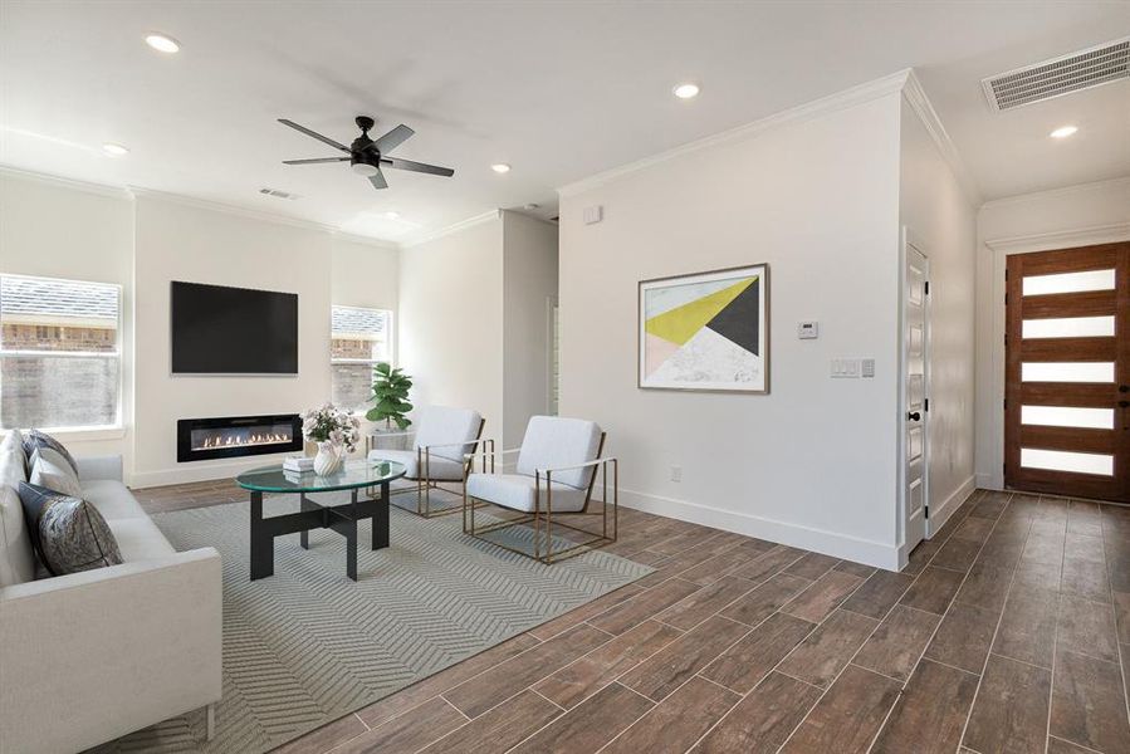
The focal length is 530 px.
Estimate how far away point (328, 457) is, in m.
3.623
